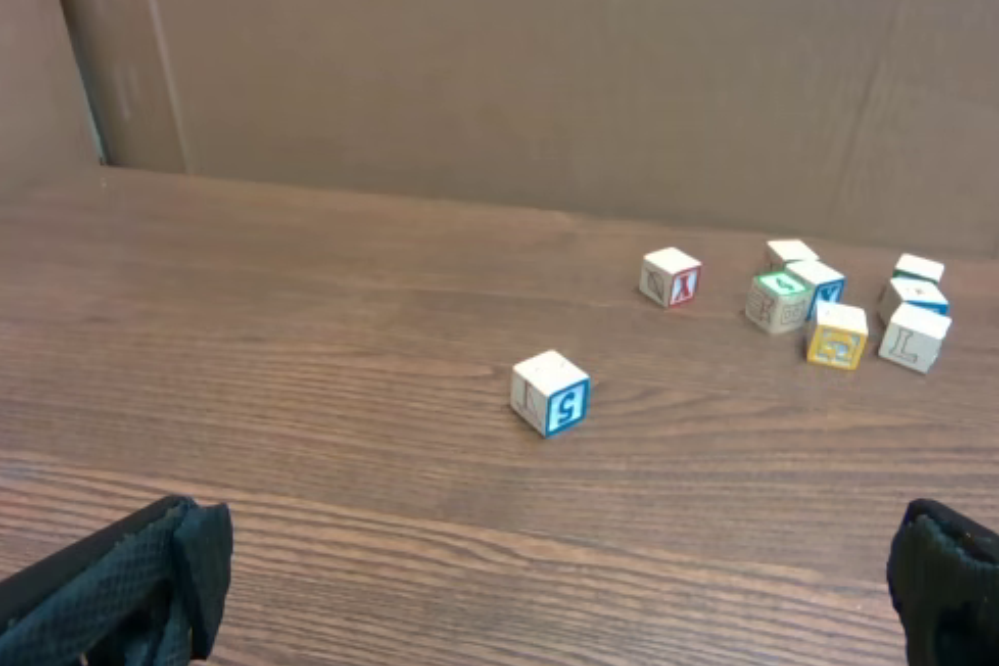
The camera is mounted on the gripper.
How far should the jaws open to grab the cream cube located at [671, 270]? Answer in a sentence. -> The cream cube located at [671, 270] is roughly 1.6 in across.
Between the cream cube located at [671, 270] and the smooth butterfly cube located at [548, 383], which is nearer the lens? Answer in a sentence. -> From the camera's viewpoint, the closer of the smooth butterfly cube located at [548, 383] and the cream cube located at [671, 270] is the smooth butterfly cube.
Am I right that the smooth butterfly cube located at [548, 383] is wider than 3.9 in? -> no
